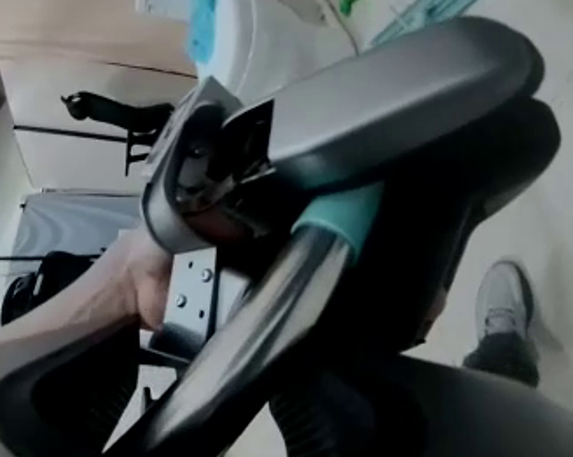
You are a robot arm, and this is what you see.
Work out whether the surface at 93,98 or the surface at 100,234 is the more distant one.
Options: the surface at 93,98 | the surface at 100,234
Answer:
the surface at 100,234
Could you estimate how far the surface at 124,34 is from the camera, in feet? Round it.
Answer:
4 ft.
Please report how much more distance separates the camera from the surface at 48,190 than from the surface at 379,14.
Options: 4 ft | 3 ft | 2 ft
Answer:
4 ft
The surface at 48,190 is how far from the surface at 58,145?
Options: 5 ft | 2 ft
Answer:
2 ft
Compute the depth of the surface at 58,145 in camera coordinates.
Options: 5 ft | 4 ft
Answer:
5 ft
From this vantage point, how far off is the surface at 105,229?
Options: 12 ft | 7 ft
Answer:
7 ft
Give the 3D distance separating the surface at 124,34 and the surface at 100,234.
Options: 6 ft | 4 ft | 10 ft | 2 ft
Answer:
6 ft
